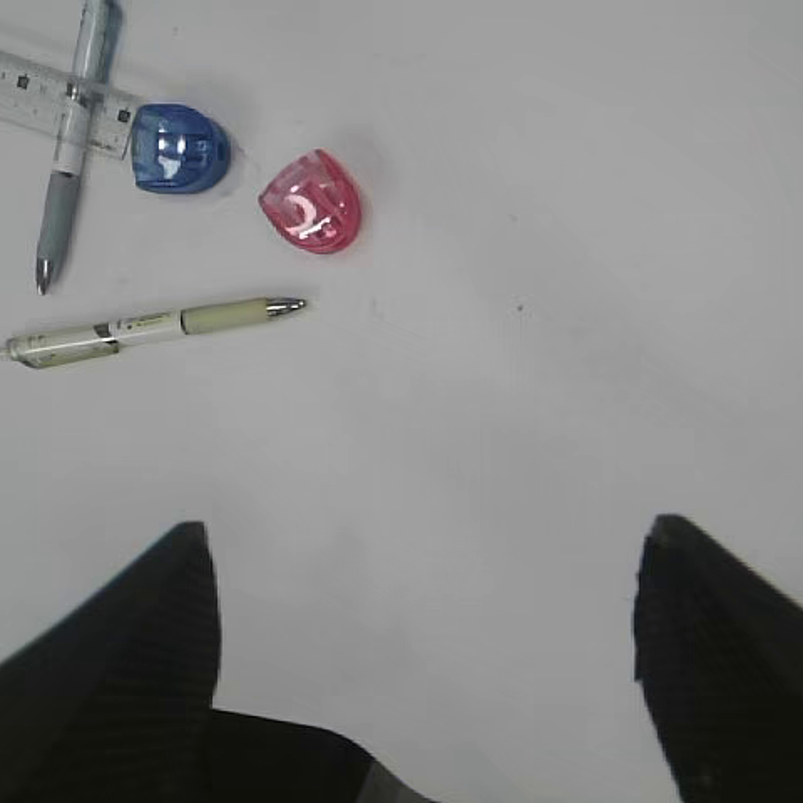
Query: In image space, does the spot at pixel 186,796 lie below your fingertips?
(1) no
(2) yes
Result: (2)
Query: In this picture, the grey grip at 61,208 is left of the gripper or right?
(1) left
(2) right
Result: (1)
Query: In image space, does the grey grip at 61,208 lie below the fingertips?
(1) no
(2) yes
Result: (1)
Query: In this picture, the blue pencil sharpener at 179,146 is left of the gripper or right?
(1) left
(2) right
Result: (1)
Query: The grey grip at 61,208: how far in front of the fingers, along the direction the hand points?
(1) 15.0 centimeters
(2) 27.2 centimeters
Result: (2)
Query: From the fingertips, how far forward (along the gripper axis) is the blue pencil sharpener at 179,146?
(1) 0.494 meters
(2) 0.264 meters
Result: (2)
